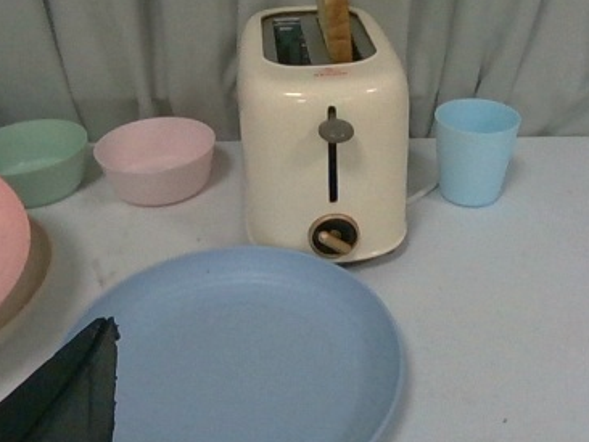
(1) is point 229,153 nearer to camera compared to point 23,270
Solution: No
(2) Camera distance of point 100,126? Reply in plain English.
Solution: From the viewpoint of this photo, point 100,126 is 705 mm away.
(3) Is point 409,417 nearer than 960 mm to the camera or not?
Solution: Yes
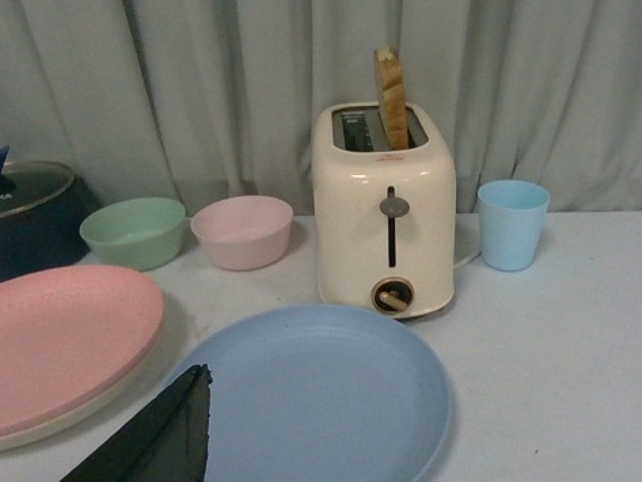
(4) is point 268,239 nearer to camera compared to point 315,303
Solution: No
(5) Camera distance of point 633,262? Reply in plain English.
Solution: From the viewpoint of this photo, point 633,262 is 583 mm away.
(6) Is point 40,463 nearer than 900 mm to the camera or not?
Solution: Yes
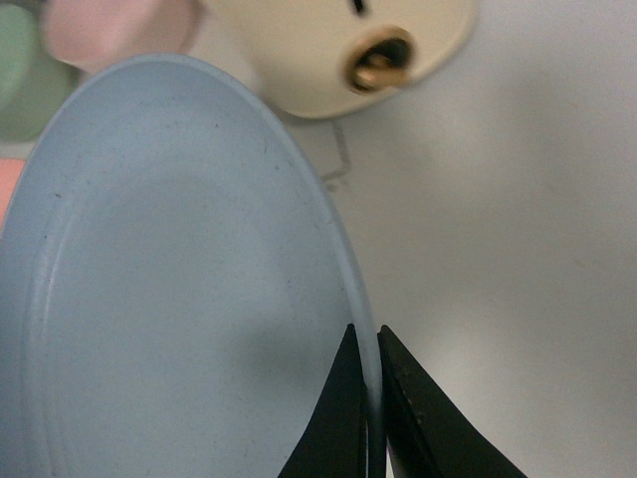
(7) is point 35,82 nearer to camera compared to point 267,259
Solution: No
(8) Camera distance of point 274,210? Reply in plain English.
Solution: From the viewpoint of this photo, point 274,210 is 124 mm away.
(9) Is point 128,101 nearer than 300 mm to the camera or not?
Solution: Yes
